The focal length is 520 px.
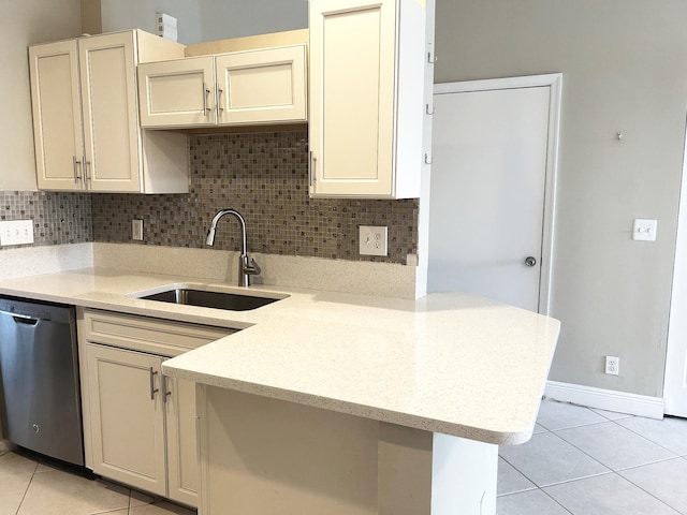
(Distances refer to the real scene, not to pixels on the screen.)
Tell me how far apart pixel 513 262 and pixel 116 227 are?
8.02ft

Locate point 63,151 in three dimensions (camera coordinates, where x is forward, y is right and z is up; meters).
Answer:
(2.69, -1.44, 0.55)

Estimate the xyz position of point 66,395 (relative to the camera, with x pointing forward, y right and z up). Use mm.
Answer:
(2354, -1254, -623)

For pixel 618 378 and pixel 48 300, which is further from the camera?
pixel 618 378

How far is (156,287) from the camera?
2502mm

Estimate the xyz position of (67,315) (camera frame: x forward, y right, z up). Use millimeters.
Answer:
(2275, -1207, -256)

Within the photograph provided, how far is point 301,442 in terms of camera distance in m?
1.45

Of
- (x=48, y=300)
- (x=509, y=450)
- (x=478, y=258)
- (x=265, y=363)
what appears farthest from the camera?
(x=478, y=258)

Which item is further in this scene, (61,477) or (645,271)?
(645,271)

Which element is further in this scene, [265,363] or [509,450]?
[509,450]

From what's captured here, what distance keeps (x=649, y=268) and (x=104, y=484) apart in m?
3.11

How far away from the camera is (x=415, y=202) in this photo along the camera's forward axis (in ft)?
7.41

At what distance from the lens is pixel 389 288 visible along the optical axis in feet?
7.66

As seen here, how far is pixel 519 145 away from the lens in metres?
3.27

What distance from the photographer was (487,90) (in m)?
3.29

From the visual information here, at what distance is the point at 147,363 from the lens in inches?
83.7

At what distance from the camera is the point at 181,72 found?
2301 mm

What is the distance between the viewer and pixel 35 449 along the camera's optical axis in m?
2.52

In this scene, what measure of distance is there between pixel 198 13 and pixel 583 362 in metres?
3.02

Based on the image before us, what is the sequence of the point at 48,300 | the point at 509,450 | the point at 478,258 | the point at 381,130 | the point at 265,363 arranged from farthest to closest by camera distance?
the point at 478,258 → the point at 509,450 → the point at 48,300 → the point at 381,130 → the point at 265,363

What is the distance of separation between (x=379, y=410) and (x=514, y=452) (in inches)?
74.4

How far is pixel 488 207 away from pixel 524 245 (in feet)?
1.07

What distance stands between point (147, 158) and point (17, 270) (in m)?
0.94
